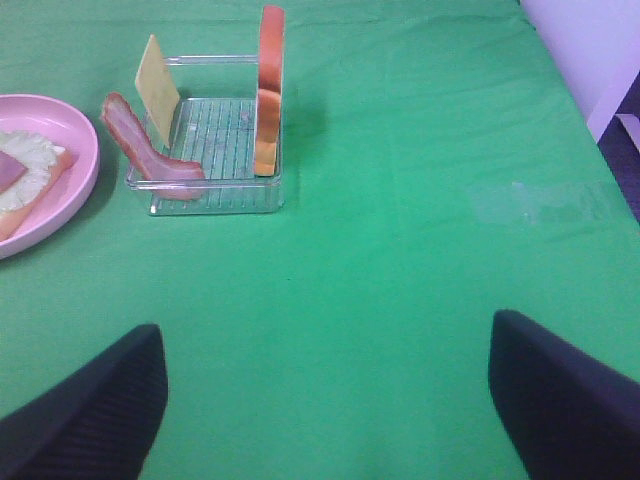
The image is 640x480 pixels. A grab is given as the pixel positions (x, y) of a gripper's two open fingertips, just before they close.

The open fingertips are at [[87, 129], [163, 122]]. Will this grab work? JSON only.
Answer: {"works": true}

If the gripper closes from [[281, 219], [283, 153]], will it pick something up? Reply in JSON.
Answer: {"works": false, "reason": "off_balance"}

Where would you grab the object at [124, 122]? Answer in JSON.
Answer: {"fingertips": [[184, 149], [193, 208]]}

